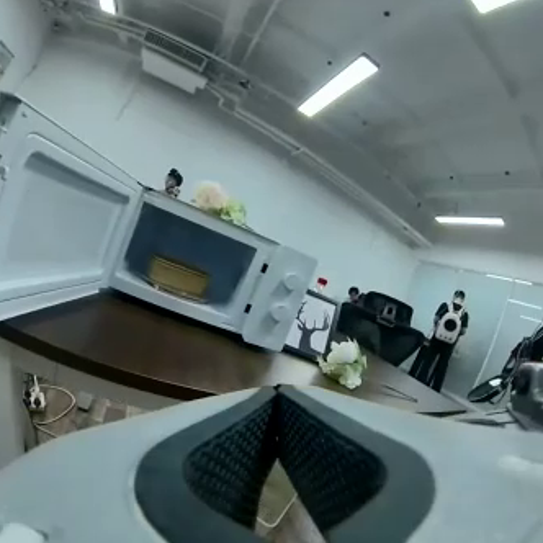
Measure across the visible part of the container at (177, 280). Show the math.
Physical size ≈ 15.1 cm
Opposite edges: (149, 269), (207, 288)
Size in pixels = √((207 - 149)² + (288 - 269)²) = 61 px
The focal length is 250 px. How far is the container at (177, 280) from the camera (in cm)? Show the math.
Depth = focal length · physical size / size in pixels = 250 · 15.1 / 61 = 61.9 cm
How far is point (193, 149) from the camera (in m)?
3.373
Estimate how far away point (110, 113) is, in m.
2.821
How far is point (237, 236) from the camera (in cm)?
55.5
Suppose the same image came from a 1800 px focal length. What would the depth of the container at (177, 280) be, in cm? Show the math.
Depth = focal length · physical size / size in pixels = 1800 · 15.1 / 61 = 445.6 cm
